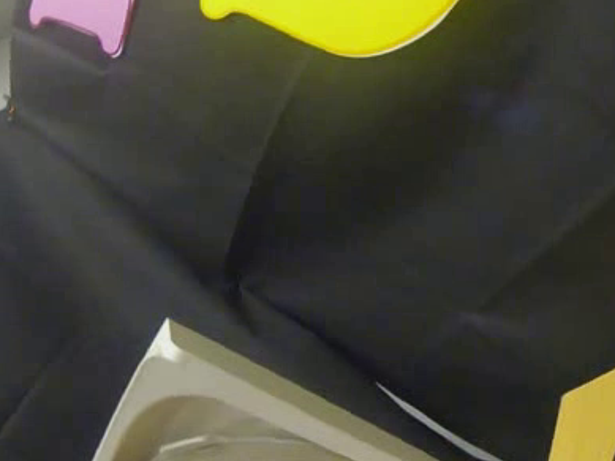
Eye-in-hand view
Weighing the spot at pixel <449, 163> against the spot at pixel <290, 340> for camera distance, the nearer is the spot at pixel <449, 163>.
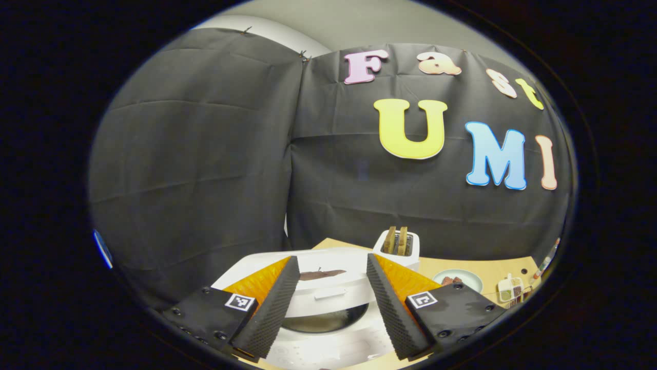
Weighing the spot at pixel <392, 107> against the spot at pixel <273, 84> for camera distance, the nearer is the spot at pixel <392, 107>.
